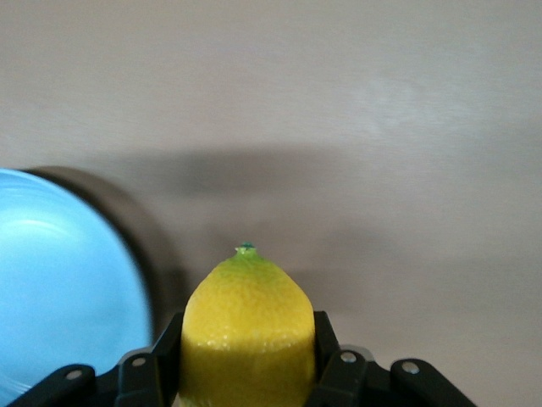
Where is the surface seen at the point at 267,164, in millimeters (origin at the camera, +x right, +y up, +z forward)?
(-4, 26, 210)

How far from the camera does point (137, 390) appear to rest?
0.298 feet

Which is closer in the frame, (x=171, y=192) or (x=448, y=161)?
(x=448, y=161)

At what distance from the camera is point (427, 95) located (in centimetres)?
19.2

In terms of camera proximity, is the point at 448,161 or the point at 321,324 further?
the point at 448,161

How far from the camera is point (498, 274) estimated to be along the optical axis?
20.6 centimetres

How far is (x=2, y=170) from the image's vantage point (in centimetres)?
20.5

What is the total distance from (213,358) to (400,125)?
0.16 m

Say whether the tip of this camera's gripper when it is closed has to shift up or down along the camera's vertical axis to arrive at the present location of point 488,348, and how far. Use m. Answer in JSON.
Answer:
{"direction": "down", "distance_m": 0.036}

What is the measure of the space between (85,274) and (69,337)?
5.3 centimetres

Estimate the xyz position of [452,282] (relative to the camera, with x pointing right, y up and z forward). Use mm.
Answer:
(116, -50, 210)

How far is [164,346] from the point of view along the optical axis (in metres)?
0.12

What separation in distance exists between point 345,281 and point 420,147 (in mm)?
97

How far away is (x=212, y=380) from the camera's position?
112 mm

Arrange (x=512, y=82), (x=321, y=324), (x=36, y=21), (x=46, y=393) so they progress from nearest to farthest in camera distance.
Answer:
(x=46, y=393)
(x=321, y=324)
(x=512, y=82)
(x=36, y=21)

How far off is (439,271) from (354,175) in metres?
0.08

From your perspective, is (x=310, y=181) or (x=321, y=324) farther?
(x=310, y=181)

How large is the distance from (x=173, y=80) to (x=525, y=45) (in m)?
0.21

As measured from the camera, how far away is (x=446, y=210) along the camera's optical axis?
0.664 feet

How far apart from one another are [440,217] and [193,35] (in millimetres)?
191

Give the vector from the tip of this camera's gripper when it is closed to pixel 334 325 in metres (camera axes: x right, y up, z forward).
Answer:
(0.053, -0.023, 0.061)

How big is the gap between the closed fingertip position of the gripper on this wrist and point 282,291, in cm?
4.2

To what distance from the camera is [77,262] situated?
232 millimetres

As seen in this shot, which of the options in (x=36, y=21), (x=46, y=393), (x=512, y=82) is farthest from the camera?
(x=36, y=21)

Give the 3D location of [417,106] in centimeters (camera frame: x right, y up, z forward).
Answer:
(8.6, 5.8, 19.4)

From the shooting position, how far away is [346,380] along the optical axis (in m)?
0.10

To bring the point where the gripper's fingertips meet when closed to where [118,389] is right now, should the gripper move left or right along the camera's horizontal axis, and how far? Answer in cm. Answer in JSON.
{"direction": "left", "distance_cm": 3.7}
